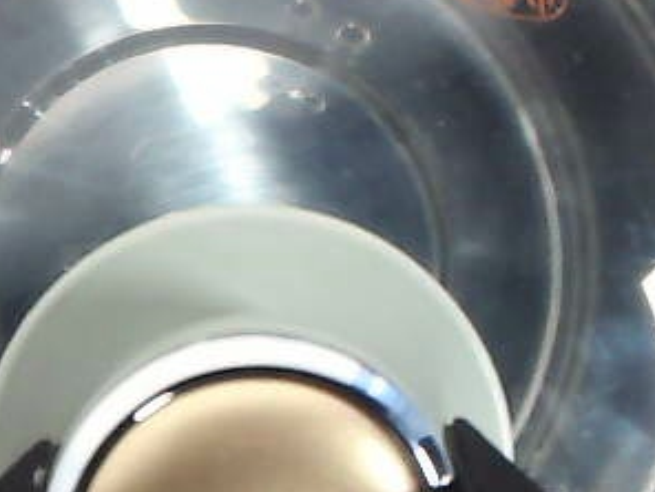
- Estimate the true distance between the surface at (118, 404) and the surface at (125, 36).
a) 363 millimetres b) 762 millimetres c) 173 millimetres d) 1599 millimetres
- c) 173 millimetres
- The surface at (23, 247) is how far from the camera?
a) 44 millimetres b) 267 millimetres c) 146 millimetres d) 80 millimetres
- b) 267 millimetres
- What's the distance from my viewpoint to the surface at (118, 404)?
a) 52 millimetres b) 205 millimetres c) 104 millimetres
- c) 104 millimetres
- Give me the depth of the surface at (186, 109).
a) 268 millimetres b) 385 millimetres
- a) 268 millimetres
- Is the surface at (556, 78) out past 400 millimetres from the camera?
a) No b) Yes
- a) No
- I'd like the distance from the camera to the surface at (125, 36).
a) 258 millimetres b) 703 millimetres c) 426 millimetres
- a) 258 millimetres
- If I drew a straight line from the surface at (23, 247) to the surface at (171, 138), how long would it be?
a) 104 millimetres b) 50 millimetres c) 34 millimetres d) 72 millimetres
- b) 50 millimetres
